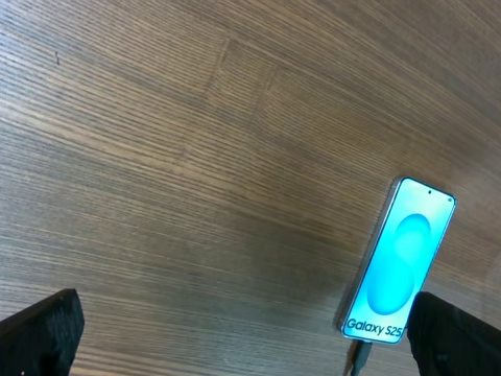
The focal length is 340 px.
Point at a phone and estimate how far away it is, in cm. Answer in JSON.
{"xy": [419, 209], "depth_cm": 28.6}
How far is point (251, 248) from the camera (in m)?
0.249
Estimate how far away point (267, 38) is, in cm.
22.6
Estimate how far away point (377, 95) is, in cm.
26.3
